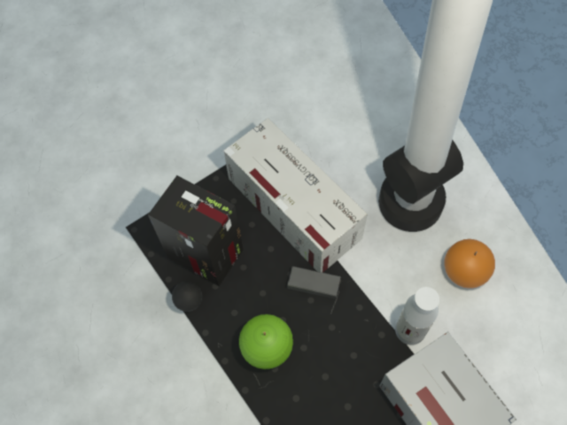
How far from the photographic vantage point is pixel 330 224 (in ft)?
3.09

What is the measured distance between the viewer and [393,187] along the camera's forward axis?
0.97m

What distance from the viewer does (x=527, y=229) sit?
103.1cm

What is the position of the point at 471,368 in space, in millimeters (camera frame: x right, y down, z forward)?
(237, 197, 867)

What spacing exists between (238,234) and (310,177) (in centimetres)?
12.9

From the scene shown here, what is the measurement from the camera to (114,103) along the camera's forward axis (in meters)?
1.15

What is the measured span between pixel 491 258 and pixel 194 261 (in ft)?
1.35

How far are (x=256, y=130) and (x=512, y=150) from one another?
125.5cm

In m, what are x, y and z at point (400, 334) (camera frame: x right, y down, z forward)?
(0.160, 0.167, 0.944)

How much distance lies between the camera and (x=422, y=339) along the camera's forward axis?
945mm

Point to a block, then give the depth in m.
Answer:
[314, 282], 0.983 m

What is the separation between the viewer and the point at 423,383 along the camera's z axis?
86.0 cm

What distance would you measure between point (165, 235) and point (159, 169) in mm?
194

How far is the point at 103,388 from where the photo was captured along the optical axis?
0.94 metres

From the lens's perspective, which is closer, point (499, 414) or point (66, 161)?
point (499, 414)

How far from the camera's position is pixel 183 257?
967mm

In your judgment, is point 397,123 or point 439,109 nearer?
point 439,109

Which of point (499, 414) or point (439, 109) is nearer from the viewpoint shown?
point (439, 109)
